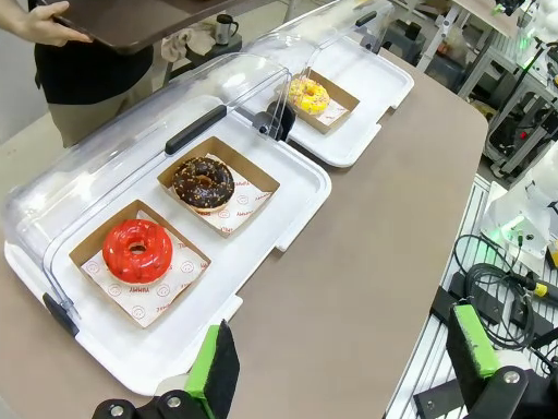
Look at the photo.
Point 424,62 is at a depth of 205.1 cm.
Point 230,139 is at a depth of 66.1 cm.
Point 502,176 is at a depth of 237.7 cm.
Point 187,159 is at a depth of 60.6 cm.
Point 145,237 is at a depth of 49.7 cm.
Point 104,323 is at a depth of 44.0 cm.
